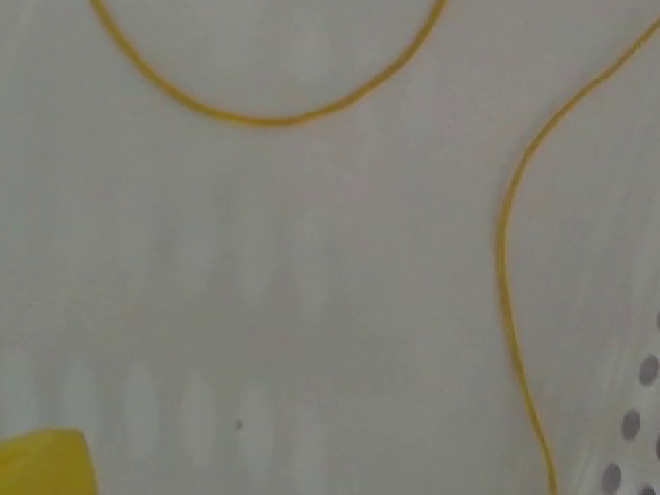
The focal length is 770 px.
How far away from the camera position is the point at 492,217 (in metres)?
0.21

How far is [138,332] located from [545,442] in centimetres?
11.4

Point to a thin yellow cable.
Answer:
[260, 120]

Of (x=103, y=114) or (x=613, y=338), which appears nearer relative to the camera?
(x=103, y=114)

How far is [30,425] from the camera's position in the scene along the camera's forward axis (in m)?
0.20

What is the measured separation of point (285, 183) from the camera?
20.2 centimetres

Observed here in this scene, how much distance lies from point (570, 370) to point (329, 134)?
3.70 inches

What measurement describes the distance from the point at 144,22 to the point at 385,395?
4.53 inches

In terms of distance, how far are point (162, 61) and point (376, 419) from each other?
0.11 metres

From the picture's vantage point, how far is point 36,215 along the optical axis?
19.4 centimetres

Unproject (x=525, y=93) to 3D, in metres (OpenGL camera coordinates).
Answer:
(0.054, 0.043, -0.208)

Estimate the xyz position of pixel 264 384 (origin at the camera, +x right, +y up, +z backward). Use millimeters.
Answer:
(-16, -35, -205)

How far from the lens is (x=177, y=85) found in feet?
0.64

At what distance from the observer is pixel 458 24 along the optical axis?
204 mm

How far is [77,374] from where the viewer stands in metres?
0.20

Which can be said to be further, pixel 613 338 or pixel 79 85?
pixel 613 338

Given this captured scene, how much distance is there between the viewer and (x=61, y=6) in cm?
19.1
